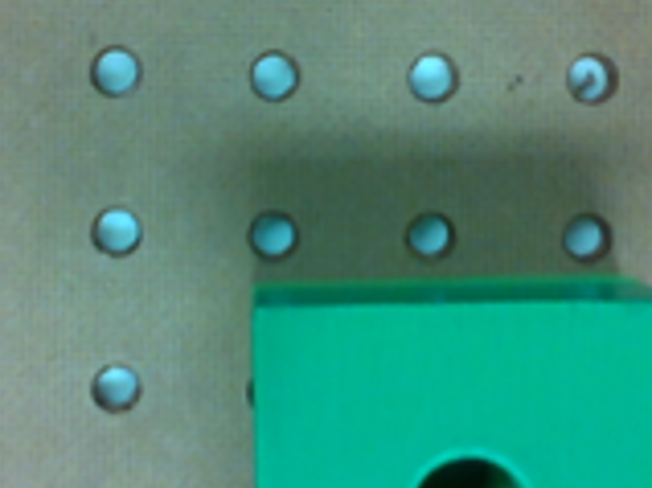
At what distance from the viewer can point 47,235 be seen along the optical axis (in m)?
0.199

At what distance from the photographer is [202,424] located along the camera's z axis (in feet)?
0.670

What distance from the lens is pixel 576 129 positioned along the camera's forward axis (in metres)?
0.203

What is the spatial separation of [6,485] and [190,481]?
0.097ft

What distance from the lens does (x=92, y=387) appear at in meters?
0.203

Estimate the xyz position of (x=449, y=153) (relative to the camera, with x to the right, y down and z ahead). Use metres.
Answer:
(0.020, -0.014, 0.202)

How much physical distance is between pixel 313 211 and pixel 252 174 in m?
0.012

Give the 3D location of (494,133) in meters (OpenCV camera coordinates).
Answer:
(0.027, -0.018, 0.202)

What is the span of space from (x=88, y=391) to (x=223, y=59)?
5.8 cm

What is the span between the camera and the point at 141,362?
202 millimetres

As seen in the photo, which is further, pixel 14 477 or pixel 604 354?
pixel 14 477

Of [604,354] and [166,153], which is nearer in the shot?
[604,354]

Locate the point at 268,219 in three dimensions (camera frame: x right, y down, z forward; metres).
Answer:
(-0.009, -0.004, 0.202)

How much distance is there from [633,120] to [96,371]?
95mm

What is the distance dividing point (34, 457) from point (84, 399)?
1.2cm

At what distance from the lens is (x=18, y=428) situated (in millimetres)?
202

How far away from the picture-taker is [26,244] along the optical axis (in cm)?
19.9

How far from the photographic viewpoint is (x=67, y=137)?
0.649ft

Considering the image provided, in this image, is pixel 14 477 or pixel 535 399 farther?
pixel 14 477

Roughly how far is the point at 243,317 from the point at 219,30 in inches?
1.81

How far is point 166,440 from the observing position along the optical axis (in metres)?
0.204
